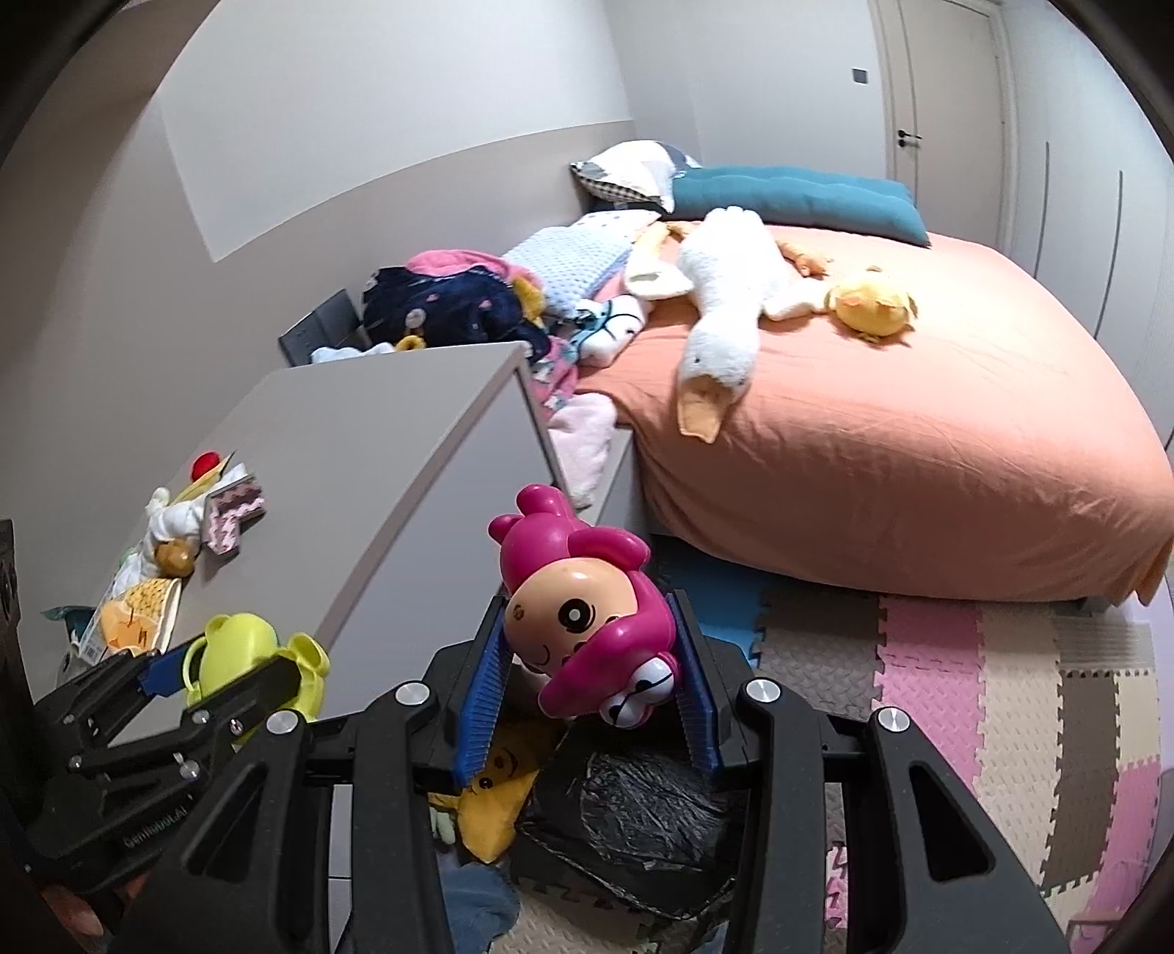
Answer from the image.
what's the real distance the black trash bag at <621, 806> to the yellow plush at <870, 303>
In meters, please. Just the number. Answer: 1.132
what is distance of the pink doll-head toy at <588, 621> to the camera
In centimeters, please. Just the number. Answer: 9.5
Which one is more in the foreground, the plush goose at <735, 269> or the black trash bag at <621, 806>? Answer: black trash bag
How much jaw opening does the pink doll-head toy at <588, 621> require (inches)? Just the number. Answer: 1.5
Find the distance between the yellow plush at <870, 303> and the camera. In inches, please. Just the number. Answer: 30.0
